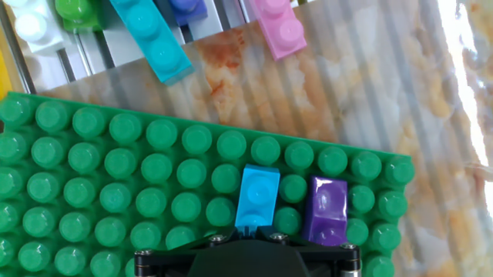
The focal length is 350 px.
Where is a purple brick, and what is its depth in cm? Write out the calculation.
Location: (326, 215)
Edges: (306, 209), (346, 214)
Span in the image = √((346 - 306)² + (214 - 209)²) = 40 px
Physical span ≈ 3.5 cm
Depth = focal length × physical span / span in the image = 350 × 3.5 / 40 = 30.6 cm
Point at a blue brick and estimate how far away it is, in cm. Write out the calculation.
Location: (144, 31)
Edges: (138, 44), (167, 26)
Span in the image = √((167 - 138)² + (44 - 26)²) = 34 px
Physical span ≈ 3.0 cm
Depth = focal length × physical span / span in the image = 350 × 3.0 / 34 = 30.9 cm
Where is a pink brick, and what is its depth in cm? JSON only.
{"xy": [281, 26], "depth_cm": 31.2}
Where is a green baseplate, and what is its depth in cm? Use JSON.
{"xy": [159, 164], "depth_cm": 31.0}
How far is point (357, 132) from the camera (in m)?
0.363
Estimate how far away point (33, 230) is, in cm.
30.7
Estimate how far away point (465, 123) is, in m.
0.369
